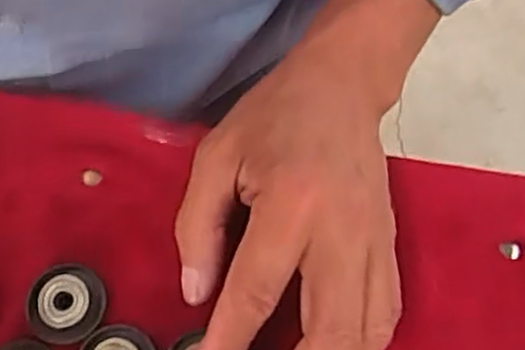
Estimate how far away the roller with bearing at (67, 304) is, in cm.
31.9
